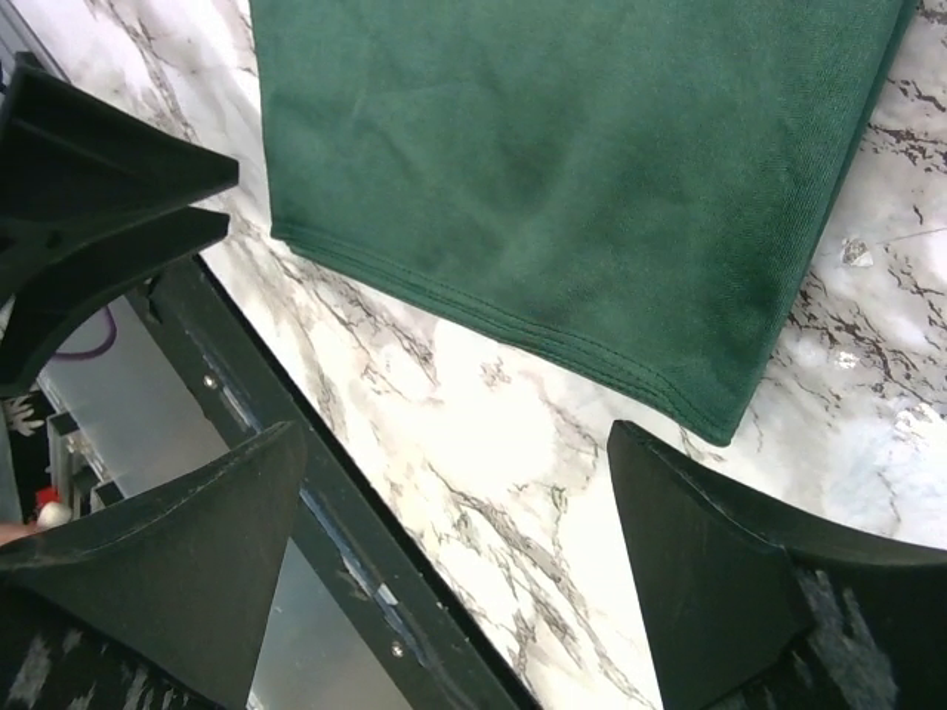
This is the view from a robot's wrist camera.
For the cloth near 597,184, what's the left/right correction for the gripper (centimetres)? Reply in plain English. 4.6 cm right, roughly.
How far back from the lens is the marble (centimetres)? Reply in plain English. Roughly 27.6 cm from the viewpoint.
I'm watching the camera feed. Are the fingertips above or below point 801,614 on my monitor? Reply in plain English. In the image, the fingertips are above point 801,614.
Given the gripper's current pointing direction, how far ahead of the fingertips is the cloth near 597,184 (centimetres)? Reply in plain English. 8.4 cm ahead.
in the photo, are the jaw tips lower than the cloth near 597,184 Yes.
